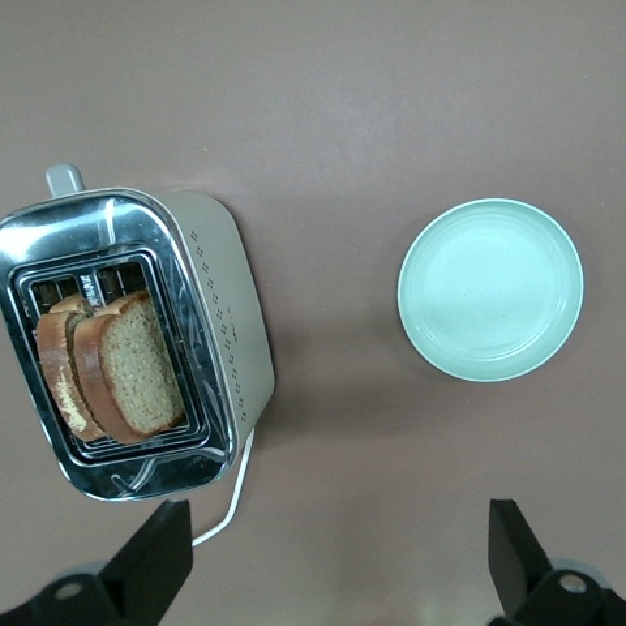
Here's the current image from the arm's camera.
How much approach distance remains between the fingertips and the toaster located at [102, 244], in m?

0.214 metres

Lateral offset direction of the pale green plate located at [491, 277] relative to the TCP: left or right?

right

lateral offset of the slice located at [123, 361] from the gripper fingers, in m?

left by 0.173 metres

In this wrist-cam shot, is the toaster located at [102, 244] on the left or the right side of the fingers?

left

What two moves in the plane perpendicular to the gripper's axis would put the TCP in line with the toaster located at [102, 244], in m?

left by 0.191 metres, up by 0.098 metres

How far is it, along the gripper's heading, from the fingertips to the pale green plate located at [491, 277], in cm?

40.0 centimetres

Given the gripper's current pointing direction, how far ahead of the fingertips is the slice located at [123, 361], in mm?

204 millimetres

